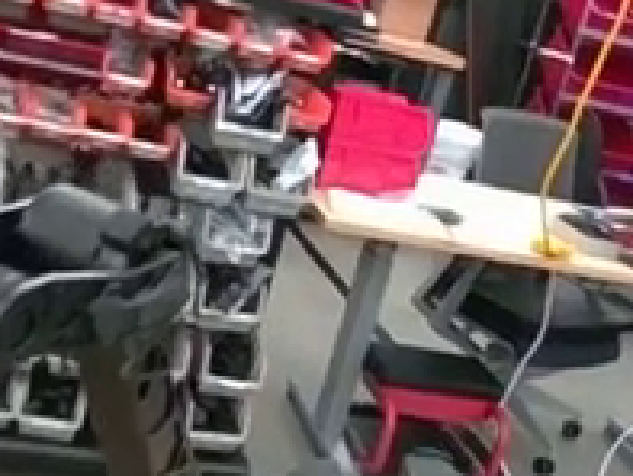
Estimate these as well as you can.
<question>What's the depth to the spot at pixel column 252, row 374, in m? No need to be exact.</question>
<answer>About 2.4 m.</answer>
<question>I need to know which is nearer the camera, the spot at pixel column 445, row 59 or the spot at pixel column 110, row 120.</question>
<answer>The spot at pixel column 110, row 120.</answer>
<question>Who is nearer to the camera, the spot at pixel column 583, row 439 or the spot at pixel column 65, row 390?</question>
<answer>The spot at pixel column 65, row 390.</answer>
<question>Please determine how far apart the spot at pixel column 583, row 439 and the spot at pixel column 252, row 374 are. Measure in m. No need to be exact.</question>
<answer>About 1.5 m.</answer>
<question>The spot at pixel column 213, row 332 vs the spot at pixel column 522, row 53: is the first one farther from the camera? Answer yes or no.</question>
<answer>No.</answer>
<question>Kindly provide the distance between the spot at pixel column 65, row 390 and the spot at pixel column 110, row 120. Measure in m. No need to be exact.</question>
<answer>About 0.6 m.</answer>
